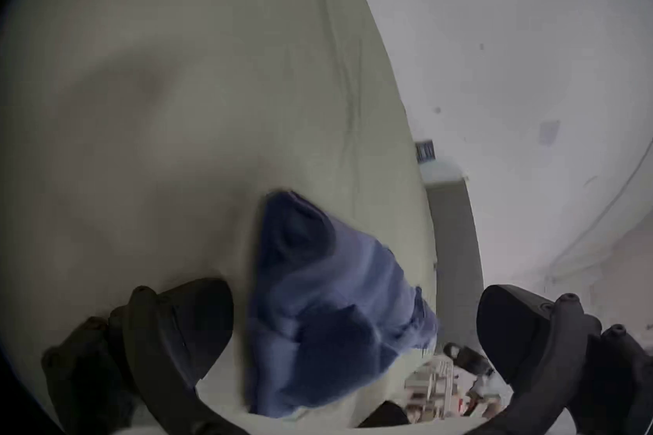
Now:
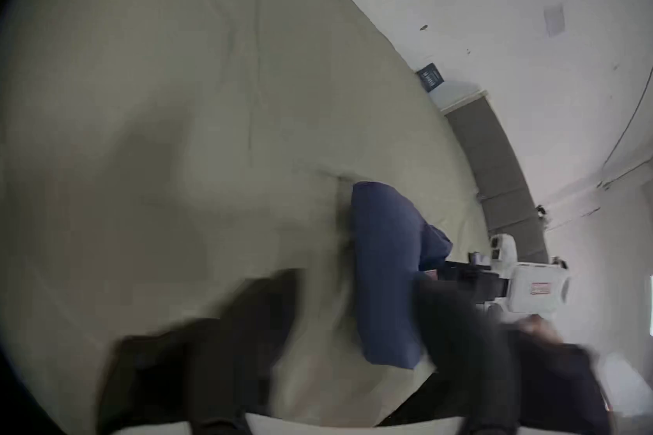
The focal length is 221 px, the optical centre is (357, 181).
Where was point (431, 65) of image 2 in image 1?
[429, 142]
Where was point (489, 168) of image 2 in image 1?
[450, 245]
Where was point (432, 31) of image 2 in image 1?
[443, 114]
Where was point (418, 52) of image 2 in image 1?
[424, 128]
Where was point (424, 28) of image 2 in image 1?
[437, 111]
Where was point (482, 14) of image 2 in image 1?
[490, 113]
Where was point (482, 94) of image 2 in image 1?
[463, 179]
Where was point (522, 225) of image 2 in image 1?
[467, 301]
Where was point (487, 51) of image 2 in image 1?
[482, 145]
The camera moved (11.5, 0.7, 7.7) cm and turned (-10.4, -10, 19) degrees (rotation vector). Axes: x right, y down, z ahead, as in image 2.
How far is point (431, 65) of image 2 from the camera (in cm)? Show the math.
Match in image 1: (429, 142)
Lens distortion: too large to triangulate
Estimated depth ≈ 107.8 cm
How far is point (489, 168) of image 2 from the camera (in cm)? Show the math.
Match in image 1: (450, 245)
Lens distortion: too large to triangulate
Estimated depth ≈ 102.3 cm
